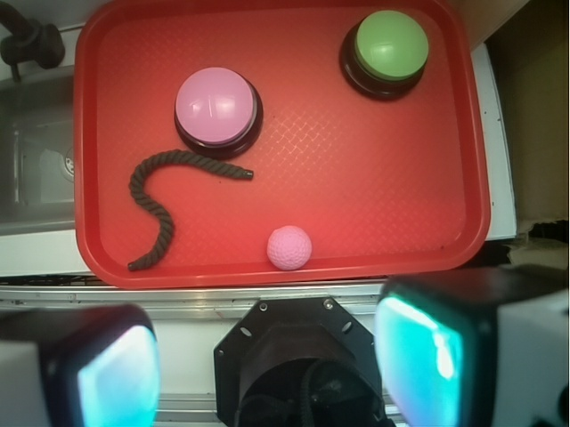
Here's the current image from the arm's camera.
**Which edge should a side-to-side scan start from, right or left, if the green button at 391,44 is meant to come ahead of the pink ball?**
right

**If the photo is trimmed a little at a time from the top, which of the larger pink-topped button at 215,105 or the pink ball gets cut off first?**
the larger pink-topped button

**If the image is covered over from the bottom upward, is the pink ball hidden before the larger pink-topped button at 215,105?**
yes

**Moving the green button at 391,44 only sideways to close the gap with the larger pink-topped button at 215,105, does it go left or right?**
left

